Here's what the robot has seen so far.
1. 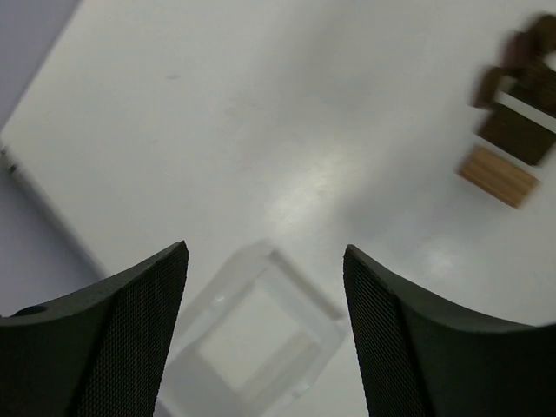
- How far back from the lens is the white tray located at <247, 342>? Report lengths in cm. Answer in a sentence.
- I'd say 40 cm.
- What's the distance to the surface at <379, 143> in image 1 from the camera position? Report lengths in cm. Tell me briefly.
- Roughly 34 cm.
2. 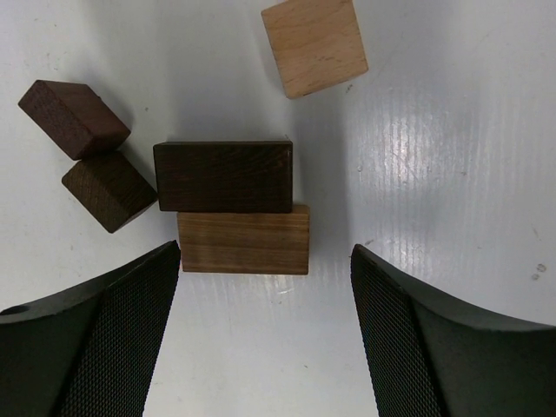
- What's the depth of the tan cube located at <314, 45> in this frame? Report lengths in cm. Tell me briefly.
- 11 cm.
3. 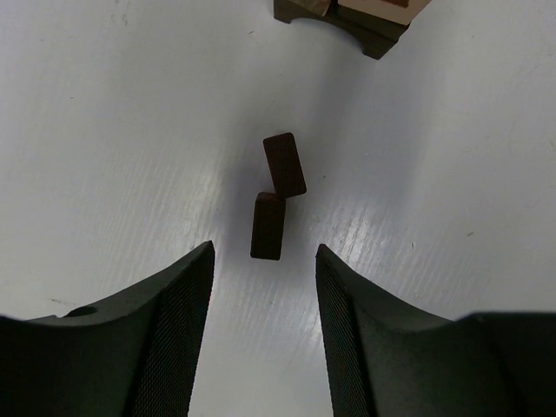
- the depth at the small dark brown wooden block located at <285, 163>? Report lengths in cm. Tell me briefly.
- Depth: 16 cm.
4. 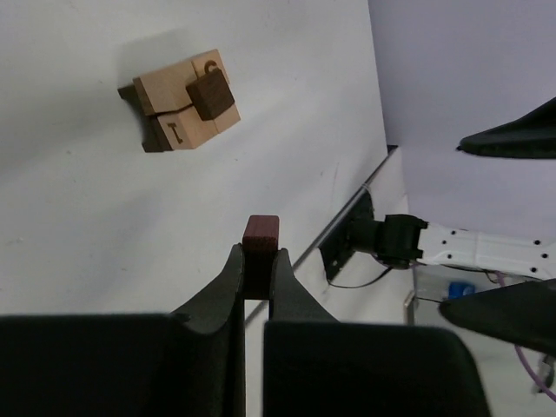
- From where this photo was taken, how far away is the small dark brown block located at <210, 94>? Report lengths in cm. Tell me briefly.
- 26 cm or so.
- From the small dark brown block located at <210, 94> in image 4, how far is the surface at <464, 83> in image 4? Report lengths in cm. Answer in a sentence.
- The distance is about 59 cm.
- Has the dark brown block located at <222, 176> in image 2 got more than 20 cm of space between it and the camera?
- No.
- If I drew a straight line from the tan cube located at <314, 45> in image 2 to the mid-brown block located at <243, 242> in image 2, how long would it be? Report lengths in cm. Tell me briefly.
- Looks like 8 cm.
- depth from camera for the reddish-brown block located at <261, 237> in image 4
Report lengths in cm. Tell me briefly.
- Close to 14 cm.
